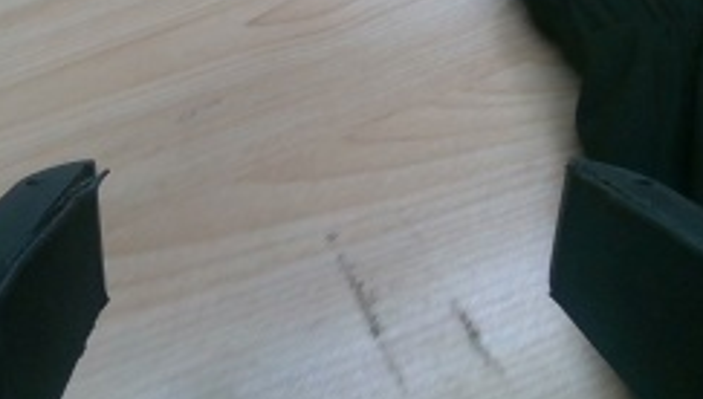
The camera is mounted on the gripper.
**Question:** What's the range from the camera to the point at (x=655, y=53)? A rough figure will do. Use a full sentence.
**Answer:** The point at (x=655, y=53) has a depth from the camera of 7 inches.

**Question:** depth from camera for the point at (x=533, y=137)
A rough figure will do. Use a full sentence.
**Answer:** The camera depth at the point at (x=533, y=137) is 7 inches.

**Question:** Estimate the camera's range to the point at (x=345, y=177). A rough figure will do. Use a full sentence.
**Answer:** The estimated depth of the point at (x=345, y=177) from the camera is 7 inches.

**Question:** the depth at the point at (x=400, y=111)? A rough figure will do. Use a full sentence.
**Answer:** In camera coordinates, the point at (x=400, y=111) has a depth of 7 inches.

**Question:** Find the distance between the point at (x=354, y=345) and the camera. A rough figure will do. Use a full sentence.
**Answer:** The depth of the point at (x=354, y=345) is 6 inches.

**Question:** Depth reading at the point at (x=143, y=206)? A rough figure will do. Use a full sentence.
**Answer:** Seen from the camera, the point at (x=143, y=206) lies at a depth of 7 inches.

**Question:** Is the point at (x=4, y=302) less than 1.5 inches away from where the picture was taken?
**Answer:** No

